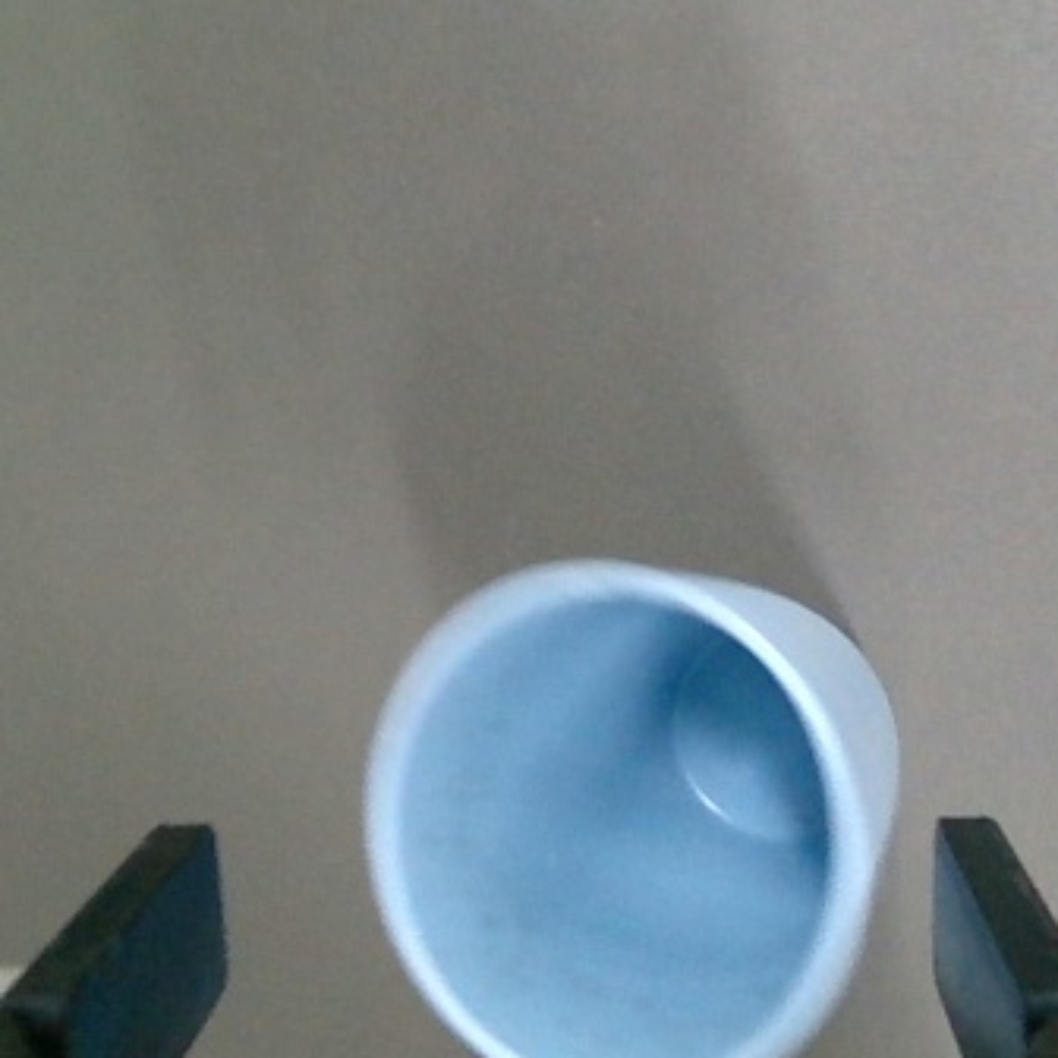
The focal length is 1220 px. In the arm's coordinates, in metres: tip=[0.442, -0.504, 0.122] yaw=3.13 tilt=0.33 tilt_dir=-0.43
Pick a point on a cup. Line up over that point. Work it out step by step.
Cup: pixel (637, 763)
Spot straight below the gripper: (756, 742)
Offset right in the picture ≈ -0.022 m
Offset up in the picture ≈ -0.002 m
Picture right, in the arm's axes = (cos(yaw), sin(yaw)) = (cos(3.13), sin(3.13)) = (-1.000, 0.012)
Picture up, in the arm's axes = (-sin(yaw), cos(yaw)) = (-0.012, -1.000)
Move = offset right × picture right + offset up × picture up = -0.022 × (-1.000, 0.012) + (-0.002) × (-0.012, -1.000) = (0.022, 0.002) m
Target = tip + move = (0.442, -0.504) + (0.022, 0.002) = (0.464, -0.502) m
Length of the move = √(0.022² + 0.002²) = 0.022 m
Already lined up (within 0.02 m)? 0.022 ≥ 0.02, so no
